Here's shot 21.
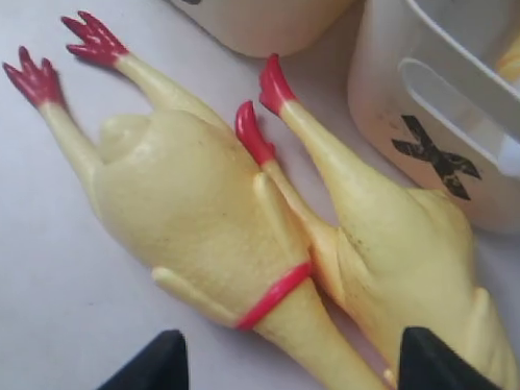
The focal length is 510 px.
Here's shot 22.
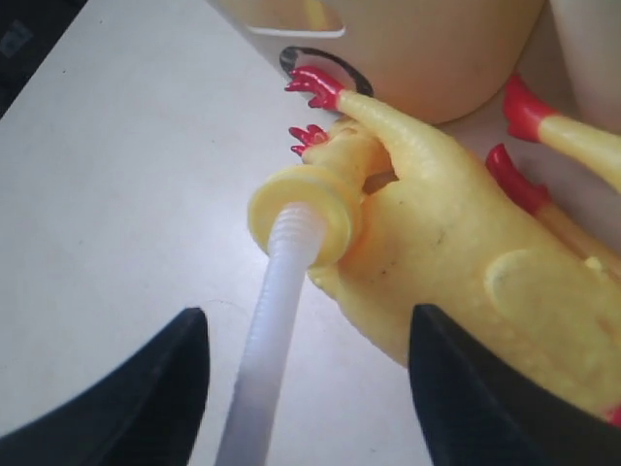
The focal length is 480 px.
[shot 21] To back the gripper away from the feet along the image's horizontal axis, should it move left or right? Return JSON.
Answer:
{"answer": "right"}
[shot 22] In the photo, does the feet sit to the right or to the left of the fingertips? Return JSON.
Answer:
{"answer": "right"}
